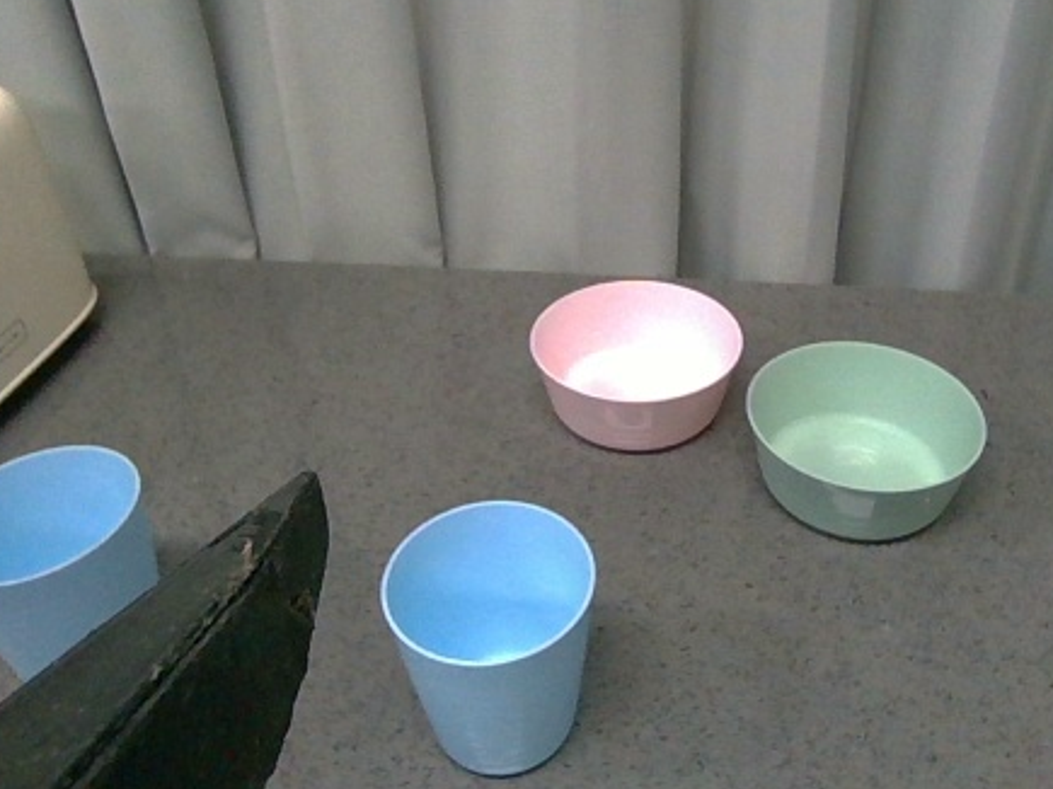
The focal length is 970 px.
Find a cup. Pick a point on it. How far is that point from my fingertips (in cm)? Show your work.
Where the fingertips would meet: pixel (699, 498), depth ≈ 10.0 cm
Cup: pixel (490, 584), depth ≈ 39.8 cm
Forward = object depth - fingertip depth = 39.8 - 10.0 = 29.8 cm
Right of the fingertips ≈ -6.3 cm
Down from the fingertips ≈ 10.2 cm
Total distance = √(forward² + right² + down²) = √(29.8² + (-6.3)² + 10.2²) = 32.1 cm
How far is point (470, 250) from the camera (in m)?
0.713
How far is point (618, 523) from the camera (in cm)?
48.5
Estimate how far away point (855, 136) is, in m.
0.663
